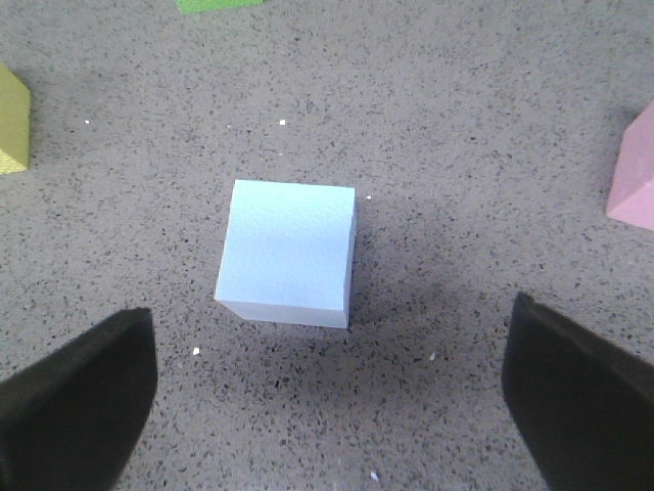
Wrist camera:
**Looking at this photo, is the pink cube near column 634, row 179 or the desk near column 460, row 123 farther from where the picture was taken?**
It would be the desk.

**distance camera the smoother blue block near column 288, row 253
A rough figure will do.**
23 cm from the camera.

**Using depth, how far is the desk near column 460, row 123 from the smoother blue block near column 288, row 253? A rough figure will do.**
My estimate is 16 cm.

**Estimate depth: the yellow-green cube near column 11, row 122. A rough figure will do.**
It's about 32 cm away.

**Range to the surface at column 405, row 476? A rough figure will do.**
Looks like 25 cm.

